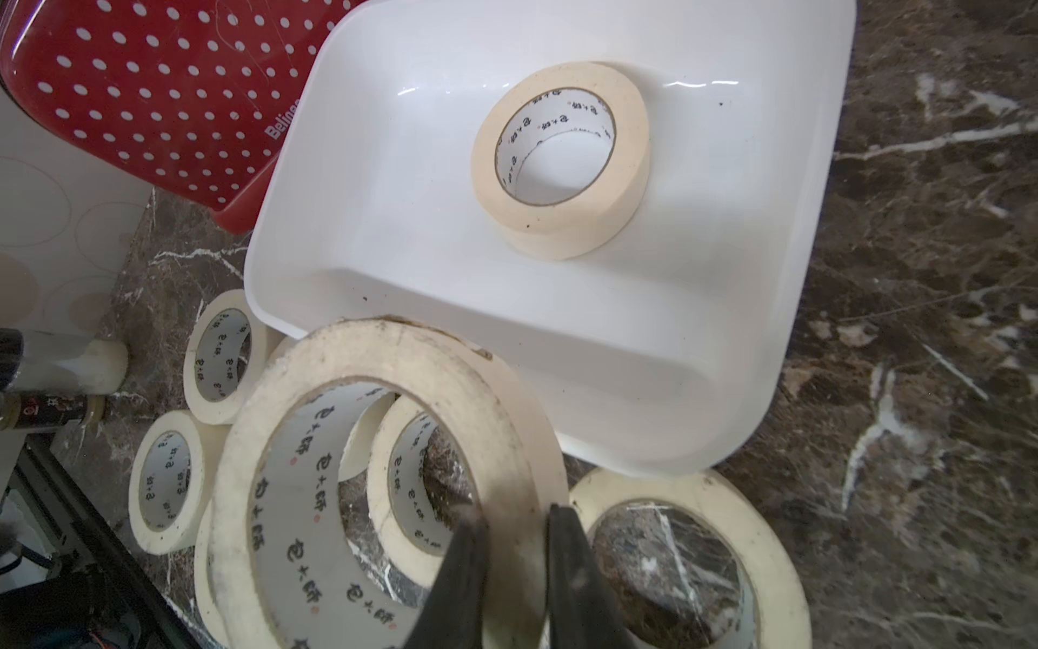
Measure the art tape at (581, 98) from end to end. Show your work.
Actual span ≈ 12.0 cm
Edges: (513, 87), (622, 228)
Span in the image = √((622 − 513)² + (228 − 87)²) = 178 px
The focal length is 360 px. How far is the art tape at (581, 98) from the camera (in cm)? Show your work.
Depth = focal length × actual span ÷ span in the image = 360 × 12.0 ÷ 178 = 24.3 cm
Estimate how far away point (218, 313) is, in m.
0.345
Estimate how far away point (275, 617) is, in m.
0.110
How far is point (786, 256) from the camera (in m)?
0.145
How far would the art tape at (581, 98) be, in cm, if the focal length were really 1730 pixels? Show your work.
Depth = focal length × actual span ÷ span in the image = 1730 × 12.0 ÷ 178 = 116.6 cm
